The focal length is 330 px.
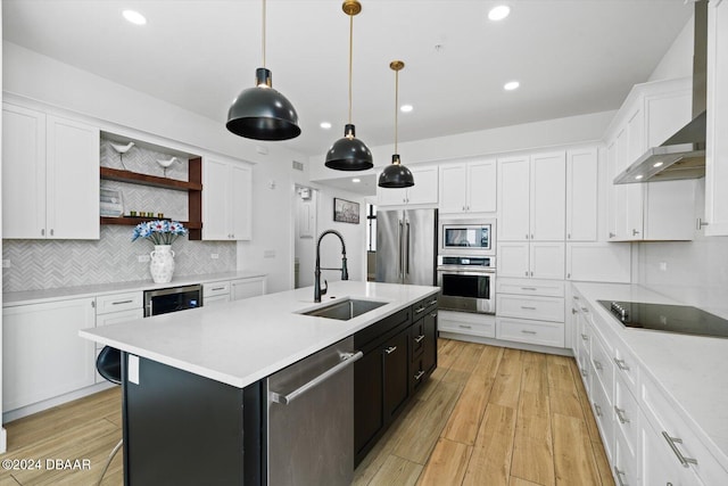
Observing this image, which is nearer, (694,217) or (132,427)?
(132,427)

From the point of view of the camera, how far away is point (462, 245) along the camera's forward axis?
14.7ft

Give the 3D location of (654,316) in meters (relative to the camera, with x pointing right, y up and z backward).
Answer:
(1.70, -0.43, -1.93)

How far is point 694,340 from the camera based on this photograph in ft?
4.93

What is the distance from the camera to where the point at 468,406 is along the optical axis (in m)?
2.72

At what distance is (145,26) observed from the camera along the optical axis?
2373 mm

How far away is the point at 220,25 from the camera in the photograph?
92.9 inches

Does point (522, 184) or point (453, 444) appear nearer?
point (453, 444)

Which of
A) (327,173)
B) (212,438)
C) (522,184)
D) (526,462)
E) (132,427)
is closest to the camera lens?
(212,438)

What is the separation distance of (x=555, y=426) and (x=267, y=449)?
2.23 m

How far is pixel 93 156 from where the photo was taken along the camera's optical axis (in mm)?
3002

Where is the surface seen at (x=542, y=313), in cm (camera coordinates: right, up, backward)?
(218, -86, -404)

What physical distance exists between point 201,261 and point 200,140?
1.51 meters

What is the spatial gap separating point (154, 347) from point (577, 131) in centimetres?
466

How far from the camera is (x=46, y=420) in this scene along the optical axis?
97.1 inches

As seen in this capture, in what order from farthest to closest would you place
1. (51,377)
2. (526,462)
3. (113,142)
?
(113,142), (51,377), (526,462)

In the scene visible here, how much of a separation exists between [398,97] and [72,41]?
2794mm

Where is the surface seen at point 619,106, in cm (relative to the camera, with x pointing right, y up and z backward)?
(283, 151, -366)

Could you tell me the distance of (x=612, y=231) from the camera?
3.28 metres

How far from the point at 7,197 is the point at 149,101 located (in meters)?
1.58

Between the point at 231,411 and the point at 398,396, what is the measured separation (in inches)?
57.4

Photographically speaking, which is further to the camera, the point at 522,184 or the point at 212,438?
the point at 522,184

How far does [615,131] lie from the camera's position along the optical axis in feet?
10.1
